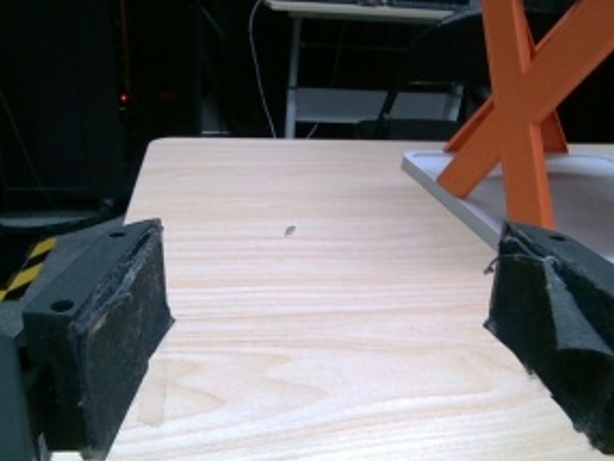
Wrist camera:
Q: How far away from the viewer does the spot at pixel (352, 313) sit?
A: Approximately 0.246 m
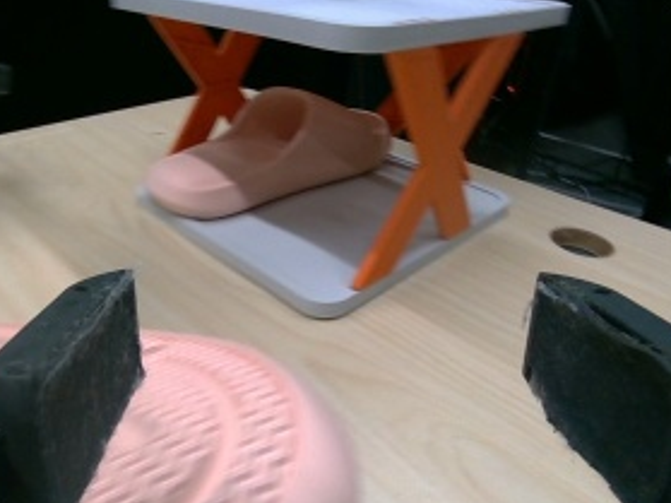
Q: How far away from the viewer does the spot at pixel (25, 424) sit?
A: Approximately 0.059 m
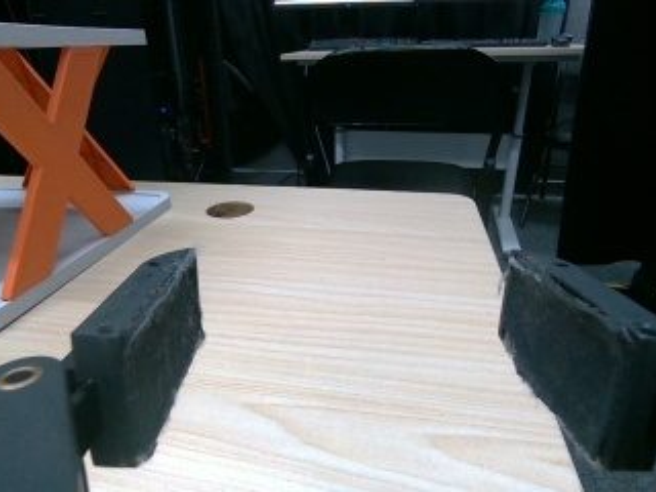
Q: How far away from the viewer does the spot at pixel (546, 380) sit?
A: Approximately 0.084 m
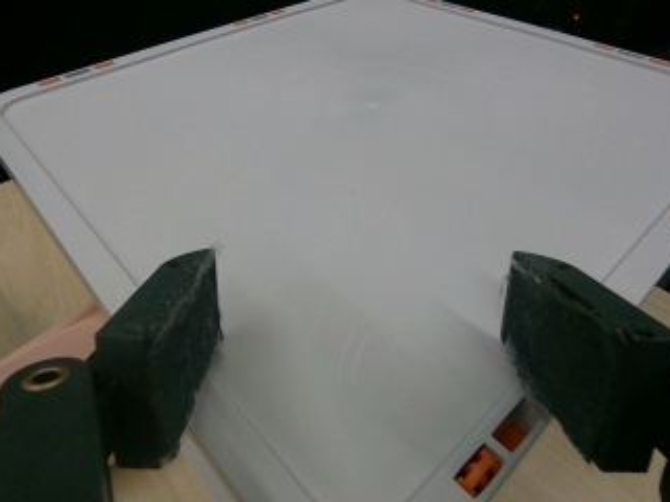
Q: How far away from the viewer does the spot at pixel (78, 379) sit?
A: Approximately 0.061 m
